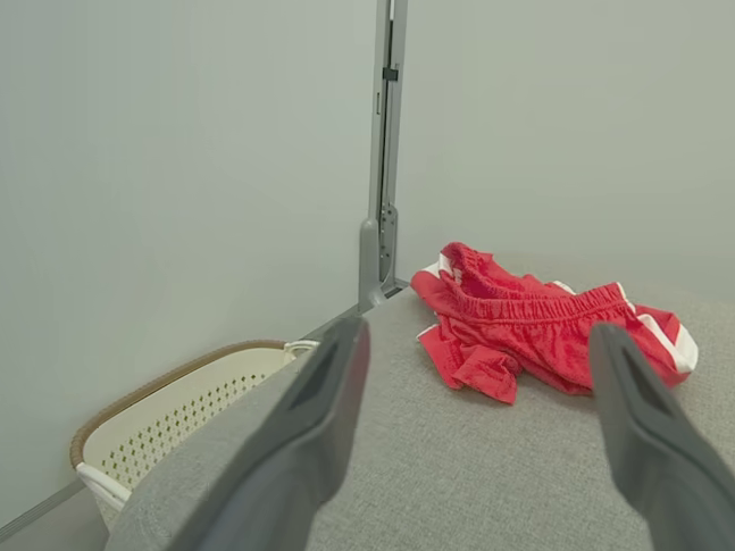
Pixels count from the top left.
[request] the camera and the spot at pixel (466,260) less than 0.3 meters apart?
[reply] no
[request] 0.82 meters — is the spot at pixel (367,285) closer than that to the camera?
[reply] no
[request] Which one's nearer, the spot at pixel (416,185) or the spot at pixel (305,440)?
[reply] spot at pixel (305,440)
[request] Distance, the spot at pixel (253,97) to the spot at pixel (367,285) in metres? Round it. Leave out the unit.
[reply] 0.43
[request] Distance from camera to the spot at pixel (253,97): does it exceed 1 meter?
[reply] no
